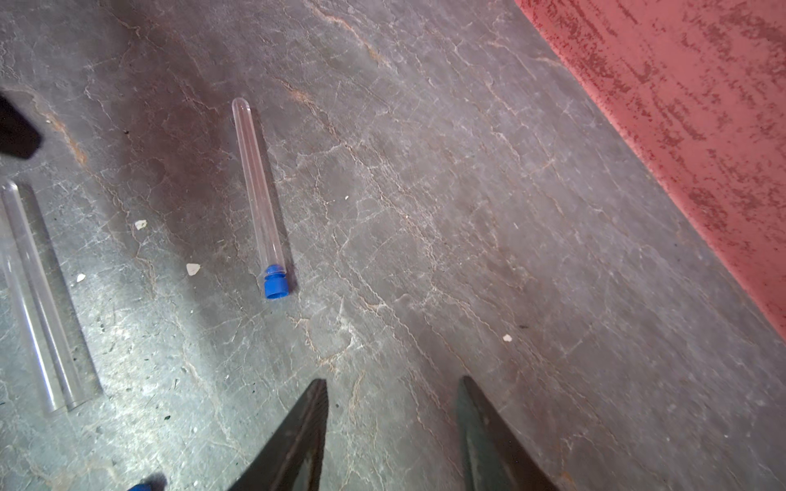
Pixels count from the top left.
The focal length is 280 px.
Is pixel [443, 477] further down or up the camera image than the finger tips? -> Pixel [443, 477] is further down in the camera image.
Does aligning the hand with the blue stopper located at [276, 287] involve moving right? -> No
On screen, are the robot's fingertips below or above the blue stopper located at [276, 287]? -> The robot's fingertips appear below the blue stopper located at [276, 287] in the photo.
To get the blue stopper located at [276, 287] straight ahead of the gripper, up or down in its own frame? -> The gripper should go down.
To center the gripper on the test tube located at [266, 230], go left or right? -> I'm going with left.
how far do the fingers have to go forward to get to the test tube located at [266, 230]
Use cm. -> About 12.9 centimeters, forward only.
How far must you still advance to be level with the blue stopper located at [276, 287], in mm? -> Still 91 millimeters.
